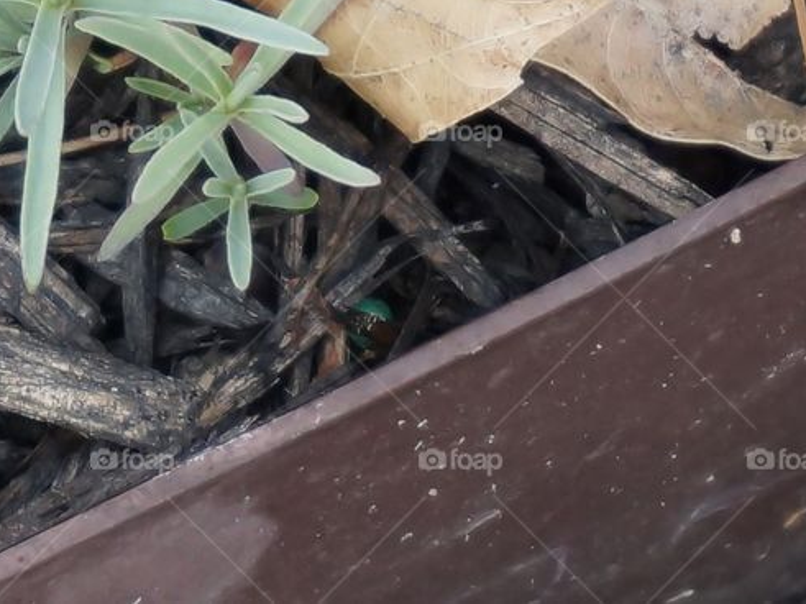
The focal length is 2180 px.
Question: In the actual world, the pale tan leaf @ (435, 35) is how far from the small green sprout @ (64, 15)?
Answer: I get 4.7 cm.

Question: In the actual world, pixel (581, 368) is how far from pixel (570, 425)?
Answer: I get 0.9 cm.

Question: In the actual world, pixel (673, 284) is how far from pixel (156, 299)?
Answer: I get 7.0 cm.

